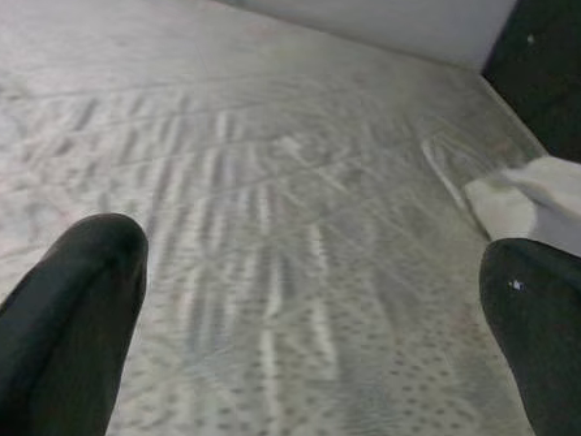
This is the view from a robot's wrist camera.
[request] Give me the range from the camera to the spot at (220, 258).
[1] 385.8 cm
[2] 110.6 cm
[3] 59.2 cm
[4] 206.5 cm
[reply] 3
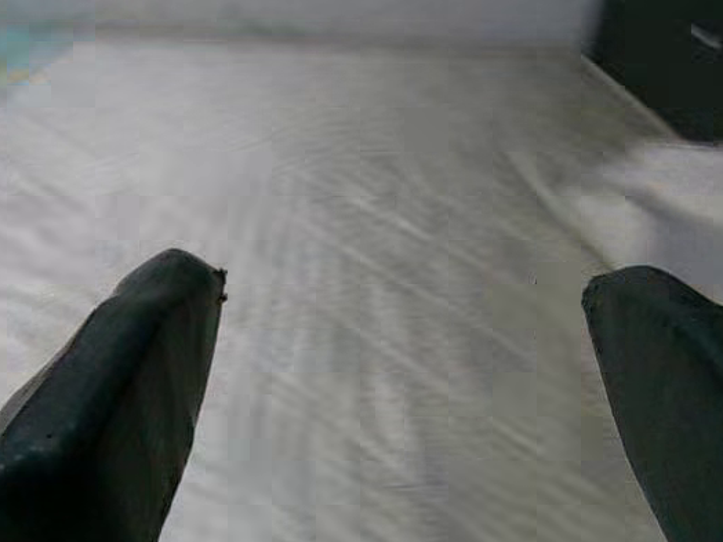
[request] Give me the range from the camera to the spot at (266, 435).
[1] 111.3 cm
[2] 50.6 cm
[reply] 2
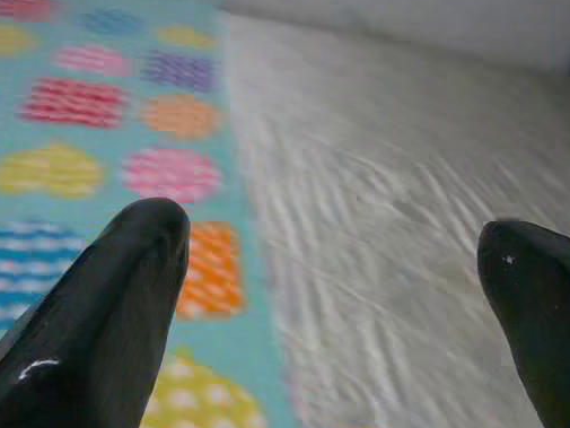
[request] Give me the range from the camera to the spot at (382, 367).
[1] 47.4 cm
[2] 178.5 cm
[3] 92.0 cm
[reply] 1
